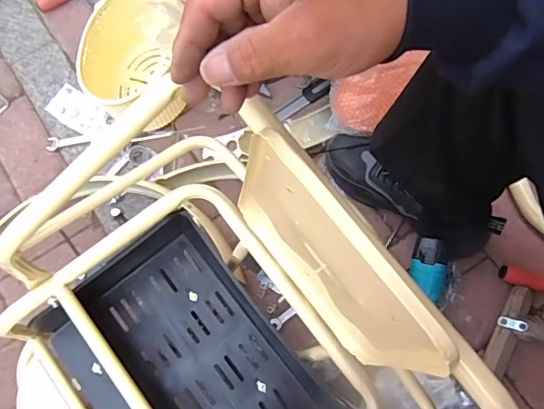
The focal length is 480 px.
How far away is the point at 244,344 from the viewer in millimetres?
624

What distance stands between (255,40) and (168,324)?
47.1cm

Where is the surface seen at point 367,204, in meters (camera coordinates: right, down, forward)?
(0.157, 0.000, 0.814)

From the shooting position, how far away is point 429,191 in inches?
25.84

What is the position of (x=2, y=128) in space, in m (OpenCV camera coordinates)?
(-0.487, -0.138, 0.832)

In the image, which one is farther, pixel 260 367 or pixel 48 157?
pixel 48 157

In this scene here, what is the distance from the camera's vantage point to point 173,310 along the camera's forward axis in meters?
0.632

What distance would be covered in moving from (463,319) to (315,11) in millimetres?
652

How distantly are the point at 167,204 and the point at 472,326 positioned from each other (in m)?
0.509

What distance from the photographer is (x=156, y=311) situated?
2.064ft

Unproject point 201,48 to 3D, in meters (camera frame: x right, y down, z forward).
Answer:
(-0.038, -0.084, 0.257)

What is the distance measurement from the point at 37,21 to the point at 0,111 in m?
0.201

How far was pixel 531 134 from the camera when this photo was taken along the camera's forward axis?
419 mm

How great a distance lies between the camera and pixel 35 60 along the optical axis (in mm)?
881

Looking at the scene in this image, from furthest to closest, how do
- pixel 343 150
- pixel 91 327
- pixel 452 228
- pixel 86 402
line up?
pixel 343 150 > pixel 452 228 > pixel 86 402 > pixel 91 327

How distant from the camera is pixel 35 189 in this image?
2.623 feet

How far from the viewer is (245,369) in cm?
61.7

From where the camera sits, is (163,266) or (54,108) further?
(54,108)

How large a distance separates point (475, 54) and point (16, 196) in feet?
2.492

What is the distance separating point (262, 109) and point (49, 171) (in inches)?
23.88

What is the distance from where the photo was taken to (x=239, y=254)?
58.2 cm

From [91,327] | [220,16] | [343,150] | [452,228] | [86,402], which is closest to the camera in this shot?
[220,16]

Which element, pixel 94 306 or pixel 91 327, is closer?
pixel 91 327
